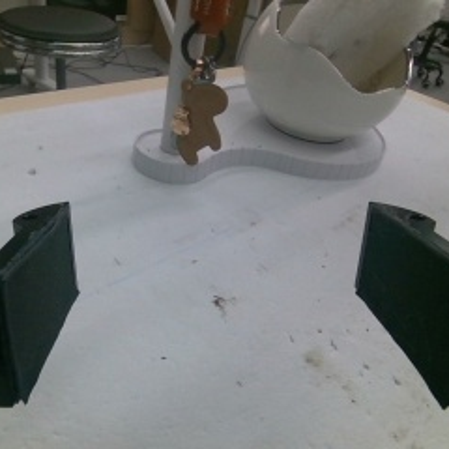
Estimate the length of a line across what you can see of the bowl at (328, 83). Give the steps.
Real size ≈ 12.6 cm
Edges: (245, 47), (391, 110)
Apparent size = √((391 - 245)² + (110 - 47)²) = 159 px
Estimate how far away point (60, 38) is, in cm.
95.7
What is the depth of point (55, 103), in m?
0.37
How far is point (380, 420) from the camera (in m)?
0.17
